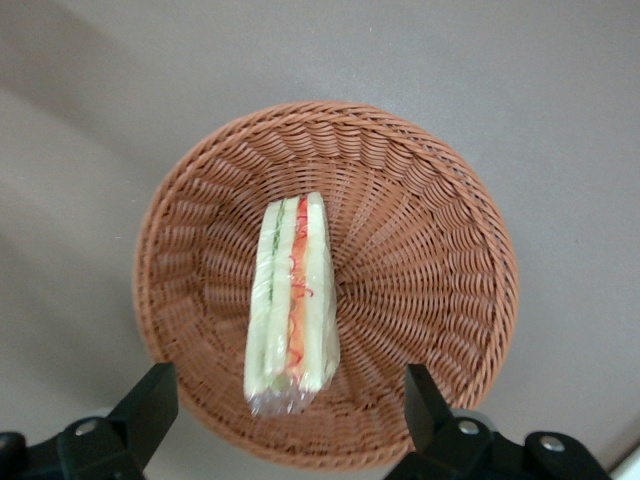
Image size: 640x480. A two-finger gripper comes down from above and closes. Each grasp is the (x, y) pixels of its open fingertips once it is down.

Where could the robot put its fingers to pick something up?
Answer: [[230, 315], [347, 312]]

